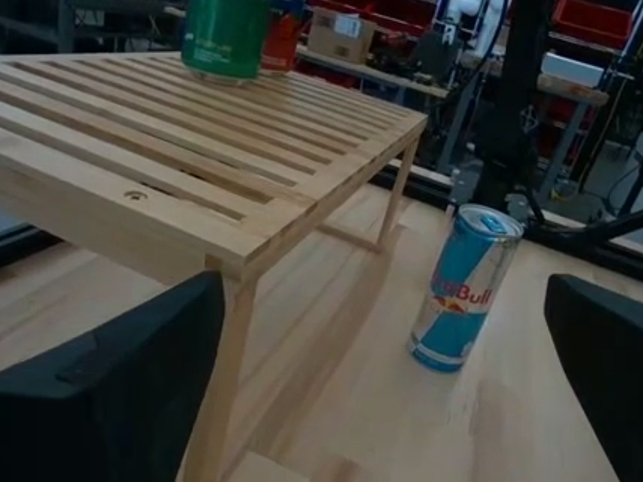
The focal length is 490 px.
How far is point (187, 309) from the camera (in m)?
0.08
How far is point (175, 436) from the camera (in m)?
0.08
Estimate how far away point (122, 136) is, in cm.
24.8
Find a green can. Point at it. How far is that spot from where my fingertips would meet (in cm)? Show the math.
Where the fingertips would meet: pixel (397, 300), depth ≈ 11.0 cm
Green can: pixel (226, 14), depth ≈ 37.9 cm
Ahead = object depth - fingertip depth = 37.9 - 11.0 = 26.9 cm
Right of the fingertips ≈ -10.8 cm
Down from the fingertips ≈ -17.6 cm
Straight-line distance = √(ahead² + right² + down²) = √(26.9² + (-10.8)² + (-17.6)²) = 33.9 cm
